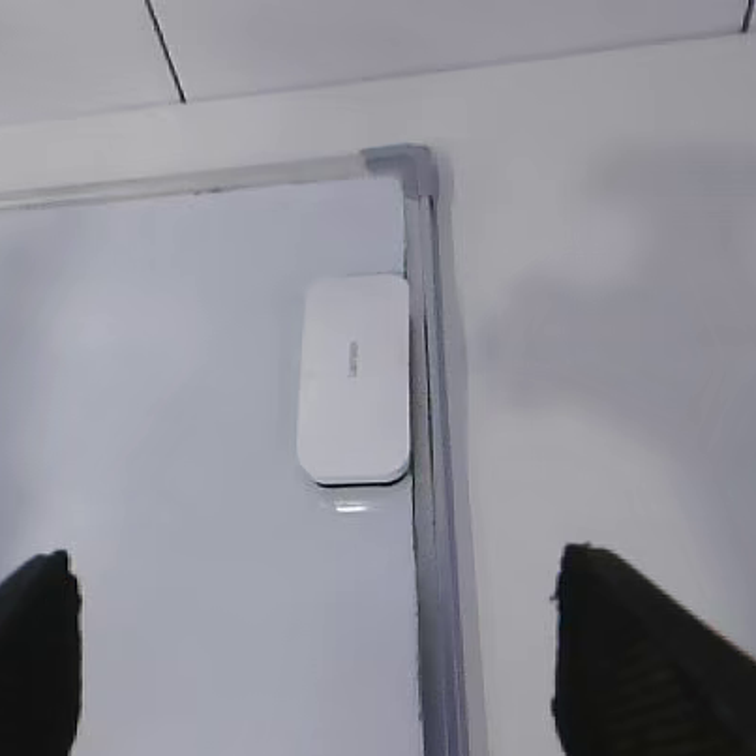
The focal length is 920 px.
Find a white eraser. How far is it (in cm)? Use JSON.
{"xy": [351, 423], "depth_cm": 48.7}
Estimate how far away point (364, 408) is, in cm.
48.8
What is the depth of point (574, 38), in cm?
63.5
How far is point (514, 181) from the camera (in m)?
0.601
